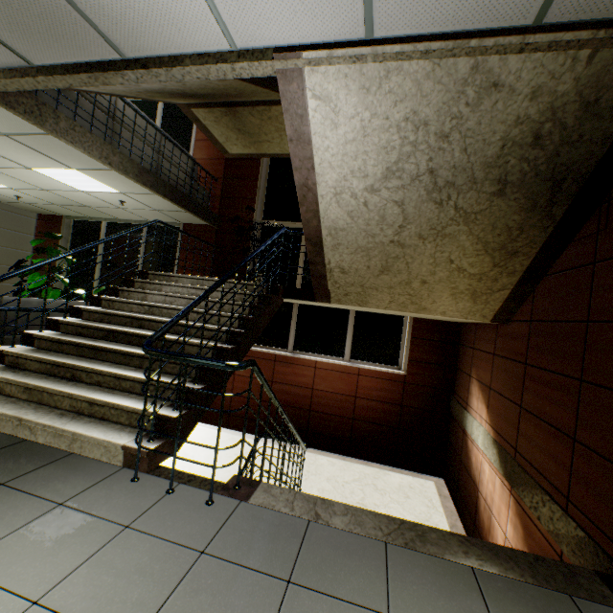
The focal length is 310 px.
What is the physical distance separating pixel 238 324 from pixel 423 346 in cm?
432

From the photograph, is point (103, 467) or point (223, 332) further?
point (223, 332)

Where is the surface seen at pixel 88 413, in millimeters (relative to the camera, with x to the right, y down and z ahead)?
(-2034, 997, 2861)

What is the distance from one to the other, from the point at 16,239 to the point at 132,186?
5.98 m

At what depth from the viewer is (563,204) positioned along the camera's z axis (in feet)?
8.84

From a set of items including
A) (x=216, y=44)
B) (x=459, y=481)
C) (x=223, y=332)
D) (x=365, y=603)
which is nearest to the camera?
(x=365, y=603)

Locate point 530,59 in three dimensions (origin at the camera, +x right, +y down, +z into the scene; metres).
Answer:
(1.45, -1.59, 1.98)

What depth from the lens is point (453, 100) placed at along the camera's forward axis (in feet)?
7.39

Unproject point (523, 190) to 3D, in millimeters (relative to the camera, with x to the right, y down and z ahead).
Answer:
(1890, -1014, 2670)

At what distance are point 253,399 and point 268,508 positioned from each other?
5.51m

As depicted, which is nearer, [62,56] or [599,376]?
[599,376]

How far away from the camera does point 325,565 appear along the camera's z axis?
5.61 feet

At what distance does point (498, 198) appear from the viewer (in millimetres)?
2785

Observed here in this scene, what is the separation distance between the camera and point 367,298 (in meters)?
4.45

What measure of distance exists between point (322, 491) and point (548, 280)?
15.6 ft

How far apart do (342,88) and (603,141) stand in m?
1.96

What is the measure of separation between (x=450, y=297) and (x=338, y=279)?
149 cm

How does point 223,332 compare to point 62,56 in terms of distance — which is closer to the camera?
point 62,56

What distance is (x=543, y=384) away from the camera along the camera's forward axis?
10.3 ft

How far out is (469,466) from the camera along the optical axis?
195 inches

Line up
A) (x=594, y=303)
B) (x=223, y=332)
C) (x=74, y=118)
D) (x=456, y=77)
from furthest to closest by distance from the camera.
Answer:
(x=74, y=118) > (x=223, y=332) > (x=594, y=303) > (x=456, y=77)

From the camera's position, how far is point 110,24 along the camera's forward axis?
2.23 meters

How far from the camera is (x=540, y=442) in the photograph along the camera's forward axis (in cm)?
307
